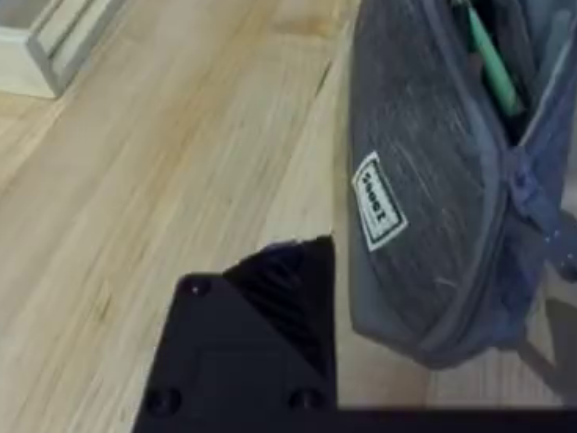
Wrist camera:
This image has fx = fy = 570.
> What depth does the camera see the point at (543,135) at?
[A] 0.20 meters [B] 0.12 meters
A
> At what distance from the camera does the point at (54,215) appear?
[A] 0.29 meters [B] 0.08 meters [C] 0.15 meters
A
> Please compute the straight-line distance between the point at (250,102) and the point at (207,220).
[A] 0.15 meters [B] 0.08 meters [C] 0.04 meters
B
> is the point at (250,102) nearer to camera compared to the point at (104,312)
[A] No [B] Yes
A
